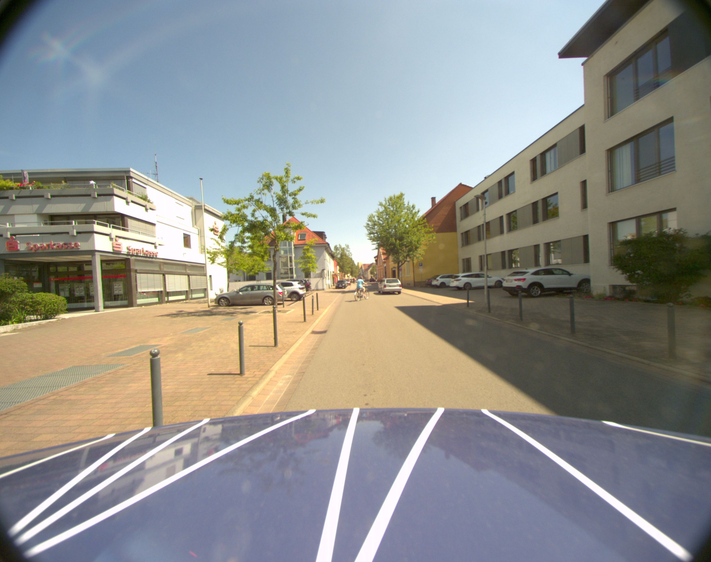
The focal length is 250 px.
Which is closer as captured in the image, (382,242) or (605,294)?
(605,294)

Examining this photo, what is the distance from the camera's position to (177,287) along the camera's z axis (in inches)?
807

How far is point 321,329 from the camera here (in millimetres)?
8944

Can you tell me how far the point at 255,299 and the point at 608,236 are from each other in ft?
61.4

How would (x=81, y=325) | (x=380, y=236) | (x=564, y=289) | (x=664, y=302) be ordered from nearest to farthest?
(x=664, y=302) < (x=81, y=325) < (x=564, y=289) < (x=380, y=236)

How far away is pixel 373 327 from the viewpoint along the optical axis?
8.51 m

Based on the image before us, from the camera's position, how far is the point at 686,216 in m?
8.58

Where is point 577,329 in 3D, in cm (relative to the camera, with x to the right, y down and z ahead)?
(587, 122, 664)

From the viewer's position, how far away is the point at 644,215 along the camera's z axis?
979cm

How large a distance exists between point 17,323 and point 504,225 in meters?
31.6

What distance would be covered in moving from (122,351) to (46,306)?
9290mm

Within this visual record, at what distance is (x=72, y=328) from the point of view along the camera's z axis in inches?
409

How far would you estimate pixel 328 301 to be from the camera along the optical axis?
61.4 ft

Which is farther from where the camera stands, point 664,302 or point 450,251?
point 450,251

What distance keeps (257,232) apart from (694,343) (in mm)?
14292

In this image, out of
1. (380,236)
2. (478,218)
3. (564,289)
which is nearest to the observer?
(564,289)

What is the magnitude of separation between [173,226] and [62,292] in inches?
321

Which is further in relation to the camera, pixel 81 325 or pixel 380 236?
pixel 380 236

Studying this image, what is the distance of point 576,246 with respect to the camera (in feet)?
51.7

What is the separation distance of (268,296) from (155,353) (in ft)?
32.9

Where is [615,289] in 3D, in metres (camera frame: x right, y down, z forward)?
(11.65, 0.25, 11.25)

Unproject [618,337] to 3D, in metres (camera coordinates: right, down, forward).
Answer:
(6.00, 1.23, 5.73)

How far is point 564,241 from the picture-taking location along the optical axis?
54.7ft
